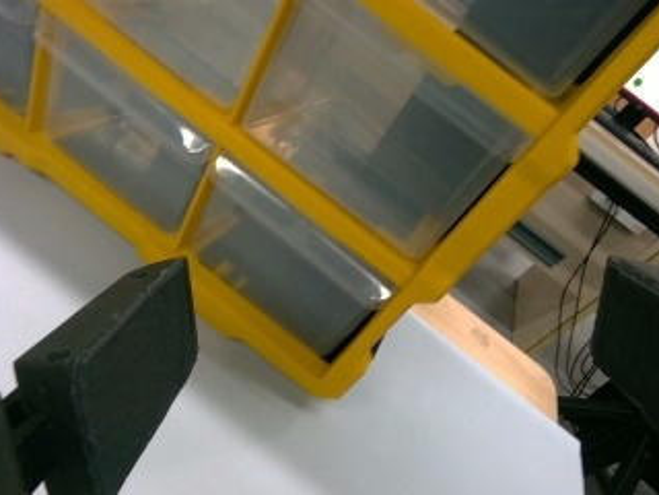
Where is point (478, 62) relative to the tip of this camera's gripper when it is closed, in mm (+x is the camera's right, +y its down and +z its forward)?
(43, -78, 58)

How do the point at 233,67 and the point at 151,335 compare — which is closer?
the point at 151,335

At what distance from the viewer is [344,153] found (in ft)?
0.697

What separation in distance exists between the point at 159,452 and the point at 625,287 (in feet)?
0.711

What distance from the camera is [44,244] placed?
270 mm

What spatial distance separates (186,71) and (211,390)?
172 millimetres

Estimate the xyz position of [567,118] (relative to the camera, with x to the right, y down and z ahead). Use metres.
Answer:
(0.088, -0.048, 0.160)

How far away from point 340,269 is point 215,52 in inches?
4.82

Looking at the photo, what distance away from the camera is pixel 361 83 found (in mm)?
194

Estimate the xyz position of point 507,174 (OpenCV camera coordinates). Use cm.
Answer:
(7.3, -3.0, 17.8)

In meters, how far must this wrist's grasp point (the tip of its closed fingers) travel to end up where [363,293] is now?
0.119

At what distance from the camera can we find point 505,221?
187 millimetres

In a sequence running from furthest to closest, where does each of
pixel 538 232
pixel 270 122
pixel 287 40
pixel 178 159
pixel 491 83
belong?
pixel 538 232, pixel 178 159, pixel 270 122, pixel 287 40, pixel 491 83

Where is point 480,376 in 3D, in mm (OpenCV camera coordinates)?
(133, 113, 384)

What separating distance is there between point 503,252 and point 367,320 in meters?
2.069

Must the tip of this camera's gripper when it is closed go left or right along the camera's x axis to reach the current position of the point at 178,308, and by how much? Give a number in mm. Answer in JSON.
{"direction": "left", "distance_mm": 45}

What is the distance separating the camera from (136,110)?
241mm

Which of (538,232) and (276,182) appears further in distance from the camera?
(538,232)

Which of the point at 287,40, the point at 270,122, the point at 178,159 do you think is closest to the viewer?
the point at 287,40

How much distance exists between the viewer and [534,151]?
0.554 feet

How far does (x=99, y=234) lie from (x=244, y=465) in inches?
6.70

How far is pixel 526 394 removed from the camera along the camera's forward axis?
424 millimetres

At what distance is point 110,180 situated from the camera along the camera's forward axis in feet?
0.955

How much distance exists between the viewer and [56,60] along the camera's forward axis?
0.264 m

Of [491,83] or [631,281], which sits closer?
[631,281]

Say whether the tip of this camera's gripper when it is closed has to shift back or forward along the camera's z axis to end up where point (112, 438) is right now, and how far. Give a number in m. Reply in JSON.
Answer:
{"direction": "back", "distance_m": 0.044}

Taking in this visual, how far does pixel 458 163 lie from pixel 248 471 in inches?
7.34
